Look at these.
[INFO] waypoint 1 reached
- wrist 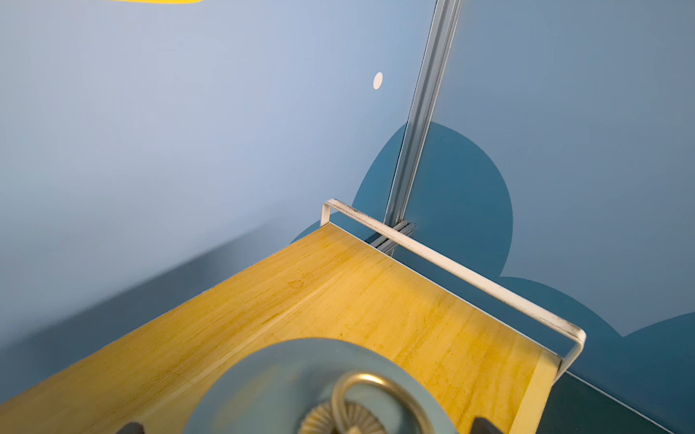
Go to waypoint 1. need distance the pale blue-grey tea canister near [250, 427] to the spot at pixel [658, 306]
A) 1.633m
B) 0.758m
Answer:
B
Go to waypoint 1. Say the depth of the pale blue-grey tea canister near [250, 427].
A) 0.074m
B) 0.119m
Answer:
A
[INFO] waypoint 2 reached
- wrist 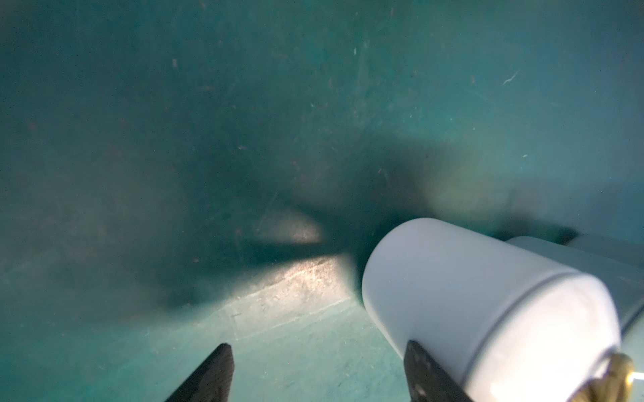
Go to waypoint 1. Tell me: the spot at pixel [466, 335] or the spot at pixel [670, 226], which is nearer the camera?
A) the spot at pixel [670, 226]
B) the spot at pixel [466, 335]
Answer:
B
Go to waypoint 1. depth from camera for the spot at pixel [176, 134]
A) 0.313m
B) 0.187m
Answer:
A
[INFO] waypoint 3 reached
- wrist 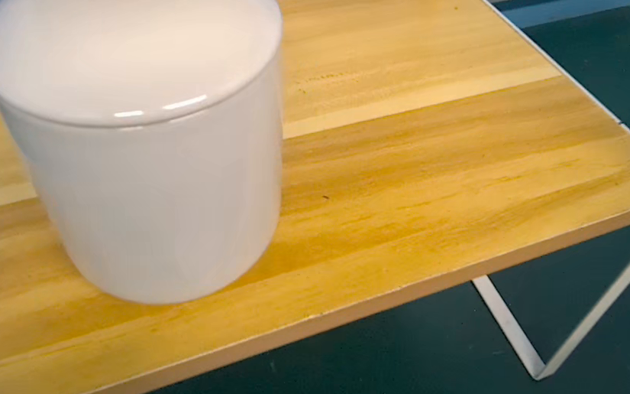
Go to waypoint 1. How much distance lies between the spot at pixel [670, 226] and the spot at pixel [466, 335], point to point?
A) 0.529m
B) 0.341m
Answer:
A
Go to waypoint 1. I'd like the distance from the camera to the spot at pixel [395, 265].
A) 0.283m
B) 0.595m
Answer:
A
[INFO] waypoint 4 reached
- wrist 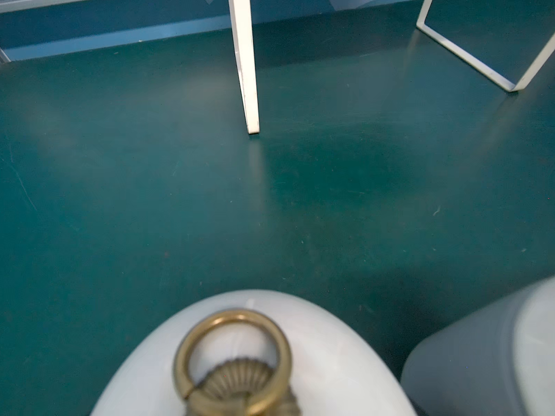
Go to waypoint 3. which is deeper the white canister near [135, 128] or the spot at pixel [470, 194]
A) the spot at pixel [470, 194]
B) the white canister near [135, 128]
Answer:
A
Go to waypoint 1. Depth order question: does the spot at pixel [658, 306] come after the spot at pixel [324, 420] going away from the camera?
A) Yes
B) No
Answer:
A
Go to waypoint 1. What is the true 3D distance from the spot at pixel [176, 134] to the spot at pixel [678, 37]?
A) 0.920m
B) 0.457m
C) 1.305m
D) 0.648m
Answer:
D
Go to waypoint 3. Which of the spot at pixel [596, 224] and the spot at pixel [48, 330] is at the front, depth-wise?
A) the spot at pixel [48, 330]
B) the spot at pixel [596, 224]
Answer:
A
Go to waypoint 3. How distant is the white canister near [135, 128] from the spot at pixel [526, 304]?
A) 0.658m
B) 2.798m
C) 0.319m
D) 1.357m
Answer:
C
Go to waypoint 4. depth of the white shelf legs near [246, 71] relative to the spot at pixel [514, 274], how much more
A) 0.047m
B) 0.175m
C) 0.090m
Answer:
A
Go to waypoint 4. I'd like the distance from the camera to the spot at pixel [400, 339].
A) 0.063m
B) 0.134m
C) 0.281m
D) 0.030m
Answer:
B
